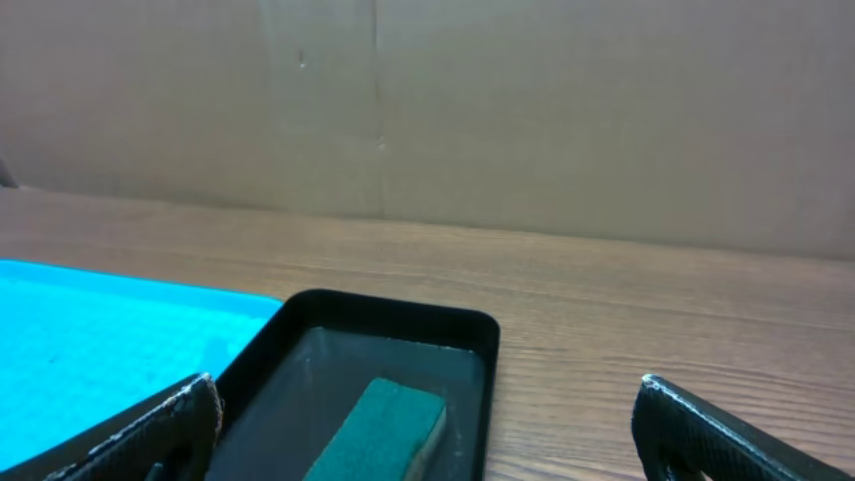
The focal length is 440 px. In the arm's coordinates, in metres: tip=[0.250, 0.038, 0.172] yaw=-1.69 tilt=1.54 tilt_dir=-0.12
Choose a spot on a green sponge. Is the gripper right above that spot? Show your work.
Green sponge: pixel (378, 449)
Where the gripper would land: below the image
Offset right in the image ≈ -0.025 m
Offset up in the image ≈ 0.106 m
Image right, in the arm's axes = (cos(yaw), sin(yaw)) = (cos(-1.69), sin(-1.69)) = (-0.119, -0.993)
Image up, in the arm's axes = (-sin(yaw), cos(yaw)) = (0.993, -0.119)
Move = offset right × image right + offset up × image up = -0.025 × (-0.119, -0.993) + 0.106 × (0.993, -0.119) = (0.108, 0.012) m
New position = tip + move = (0.250, 0.038) + (0.108, 0.012) = (0.358, 0.050) m
Distance to move = √(0.108² + 0.012²) = 0.109 m
Lined up (within 0.02 m)? 0.109 ≥ 0.02, so no
